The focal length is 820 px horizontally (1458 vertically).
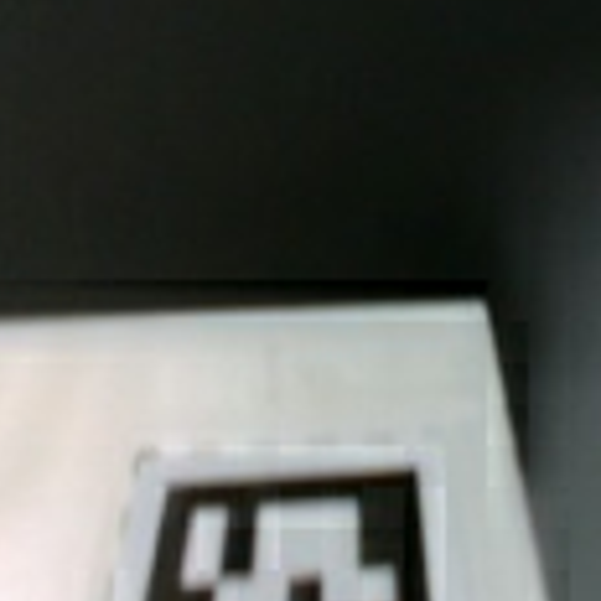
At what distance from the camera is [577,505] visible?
0.316ft

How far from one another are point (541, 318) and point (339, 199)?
0.080 feet

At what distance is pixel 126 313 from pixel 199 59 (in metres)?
0.019

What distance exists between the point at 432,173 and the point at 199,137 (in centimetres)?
2.6

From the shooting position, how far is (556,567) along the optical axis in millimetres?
98

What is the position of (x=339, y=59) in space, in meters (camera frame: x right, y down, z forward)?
(0.004, -0.014, 0.087)

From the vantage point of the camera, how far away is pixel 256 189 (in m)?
0.091

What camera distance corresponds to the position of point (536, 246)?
8.9 cm

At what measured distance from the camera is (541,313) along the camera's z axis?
0.299 ft

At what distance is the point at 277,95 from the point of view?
89 mm

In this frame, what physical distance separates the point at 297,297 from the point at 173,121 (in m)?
0.018

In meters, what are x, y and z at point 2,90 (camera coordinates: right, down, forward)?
(-0.032, -0.013, 0.092)

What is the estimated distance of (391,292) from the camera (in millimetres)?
92

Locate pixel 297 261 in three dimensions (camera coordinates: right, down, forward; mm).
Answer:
(0, -2, 93)

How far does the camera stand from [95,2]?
8.8 cm

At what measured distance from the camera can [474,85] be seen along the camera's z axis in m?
0.086

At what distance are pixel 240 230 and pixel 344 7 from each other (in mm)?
19
